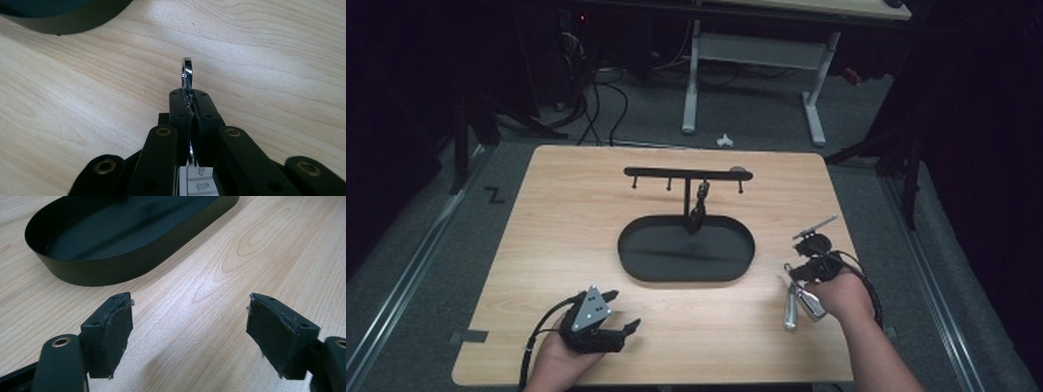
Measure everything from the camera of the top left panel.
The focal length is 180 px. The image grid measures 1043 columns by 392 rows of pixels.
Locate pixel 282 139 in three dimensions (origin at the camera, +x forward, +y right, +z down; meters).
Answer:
(0.137, 0.085, 0.033)

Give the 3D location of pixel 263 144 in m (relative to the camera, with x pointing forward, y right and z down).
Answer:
(0.137, 0.071, 0.036)

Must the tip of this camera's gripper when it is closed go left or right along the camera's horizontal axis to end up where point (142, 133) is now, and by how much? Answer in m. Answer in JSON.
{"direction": "left", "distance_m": 0.033}

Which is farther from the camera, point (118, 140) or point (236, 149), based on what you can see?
point (118, 140)

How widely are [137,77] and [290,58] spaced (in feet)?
0.40

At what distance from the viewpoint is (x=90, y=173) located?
0.06 metres

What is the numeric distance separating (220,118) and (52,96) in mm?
136

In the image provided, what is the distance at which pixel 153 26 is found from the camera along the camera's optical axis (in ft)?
0.46

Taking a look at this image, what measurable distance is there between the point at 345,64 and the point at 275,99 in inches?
2.33

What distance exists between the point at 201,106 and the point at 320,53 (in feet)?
0.39

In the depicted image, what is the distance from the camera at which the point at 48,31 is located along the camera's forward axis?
0.447 feet

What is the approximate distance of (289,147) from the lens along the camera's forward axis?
0.14m

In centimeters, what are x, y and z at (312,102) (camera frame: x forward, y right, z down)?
(13.6, 10.8, 0.4)

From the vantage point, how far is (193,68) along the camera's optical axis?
0.14m

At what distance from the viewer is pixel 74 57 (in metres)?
0.14

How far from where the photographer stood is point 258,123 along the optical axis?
138mm

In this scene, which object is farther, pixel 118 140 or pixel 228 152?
pixel 118 140

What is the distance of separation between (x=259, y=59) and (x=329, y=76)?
0.06m

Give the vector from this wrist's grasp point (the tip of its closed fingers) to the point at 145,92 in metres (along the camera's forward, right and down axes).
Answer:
(0.028, -0.030, -0.011)

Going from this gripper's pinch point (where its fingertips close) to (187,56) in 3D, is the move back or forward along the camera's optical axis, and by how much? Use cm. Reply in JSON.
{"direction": "forward", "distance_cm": 2.7}

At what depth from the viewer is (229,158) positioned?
6.2 cm

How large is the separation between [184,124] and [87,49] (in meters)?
0.11

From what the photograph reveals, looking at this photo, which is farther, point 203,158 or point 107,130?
point 107,130

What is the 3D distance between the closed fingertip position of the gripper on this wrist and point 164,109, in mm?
32

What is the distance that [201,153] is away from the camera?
0.08 metres
